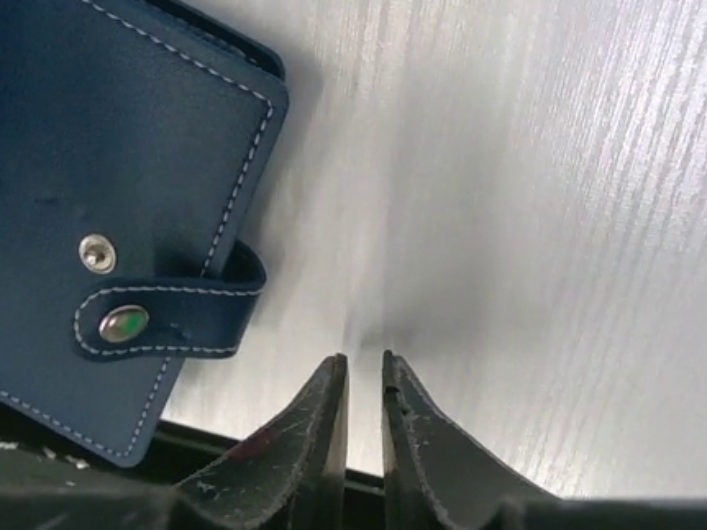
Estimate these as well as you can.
the navy-blue stitched folding card holder at pixel (97, 125) left or right of hand: left
forward gap from the gripper tips along the gripper's pointing direction to the navy-blue stitched folding card holder at pixel (97, 125): 23 millimetres
